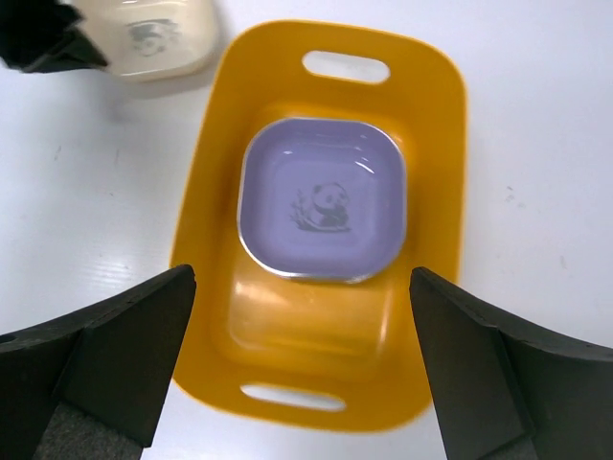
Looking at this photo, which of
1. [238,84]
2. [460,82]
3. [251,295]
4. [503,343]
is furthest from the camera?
[251,295]

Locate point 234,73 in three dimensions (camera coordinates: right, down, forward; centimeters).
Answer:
(-7.0, -13.3, 32.3)

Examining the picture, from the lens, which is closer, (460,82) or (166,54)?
(460,82)

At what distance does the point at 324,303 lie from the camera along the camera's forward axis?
377 mm

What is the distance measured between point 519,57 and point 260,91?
32.1 cm

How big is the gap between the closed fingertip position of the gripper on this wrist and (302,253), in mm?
194

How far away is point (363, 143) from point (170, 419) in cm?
31.7

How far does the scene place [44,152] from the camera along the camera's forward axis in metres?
0.404

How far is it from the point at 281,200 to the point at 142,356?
0.839ft

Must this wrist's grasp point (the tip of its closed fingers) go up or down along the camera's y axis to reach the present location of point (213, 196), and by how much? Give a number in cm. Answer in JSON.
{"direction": "up", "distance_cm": 4.6}

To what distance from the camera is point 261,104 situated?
0.398 meters

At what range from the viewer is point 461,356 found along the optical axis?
0.318ft

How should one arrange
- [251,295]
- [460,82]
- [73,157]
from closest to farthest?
[460,82], [251,295], [73,157]

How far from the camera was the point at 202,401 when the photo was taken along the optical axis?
24.9 centimetres

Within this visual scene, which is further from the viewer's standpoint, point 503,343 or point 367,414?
point 367,414

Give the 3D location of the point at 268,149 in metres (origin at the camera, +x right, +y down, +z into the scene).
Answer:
(-0.043, -0.071, 0.347)

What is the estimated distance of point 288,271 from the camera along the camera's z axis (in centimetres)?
32.1

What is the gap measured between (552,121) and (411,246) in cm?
23.9

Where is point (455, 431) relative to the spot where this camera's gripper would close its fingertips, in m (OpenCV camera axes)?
(0.044, 0.037, -0.048)

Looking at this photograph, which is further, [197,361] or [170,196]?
[170,196]

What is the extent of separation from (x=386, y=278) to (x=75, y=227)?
32.6 centimetres

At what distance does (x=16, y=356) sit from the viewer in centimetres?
6.3

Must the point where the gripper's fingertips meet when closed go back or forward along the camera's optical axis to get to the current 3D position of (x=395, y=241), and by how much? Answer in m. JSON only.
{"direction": "forward", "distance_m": 0.175}

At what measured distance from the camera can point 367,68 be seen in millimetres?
436

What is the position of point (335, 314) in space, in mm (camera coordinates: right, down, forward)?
(21, 87, 375)

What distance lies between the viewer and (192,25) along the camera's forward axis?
0.432 m

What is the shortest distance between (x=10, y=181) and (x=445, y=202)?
44.3cm
